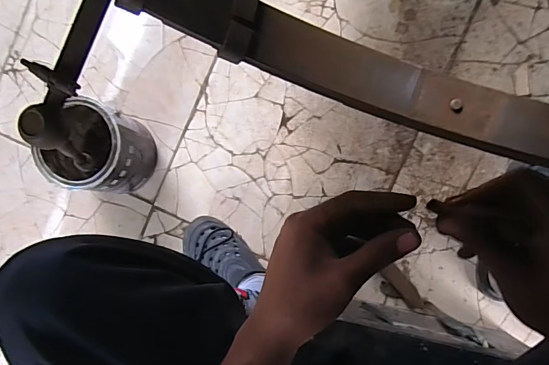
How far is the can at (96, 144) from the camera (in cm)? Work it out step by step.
Edge pixels: (21, 137), (157, 148)
Physical size ≈ 24.1 cm
Size in pixels = √((157 − 21)² + (148 − 137)²) = 136 px
Focal length ≈ 400 px
Depth = focal length × physical size / size in pixels = 400 × 24.1 / 136 = 70.9 cm
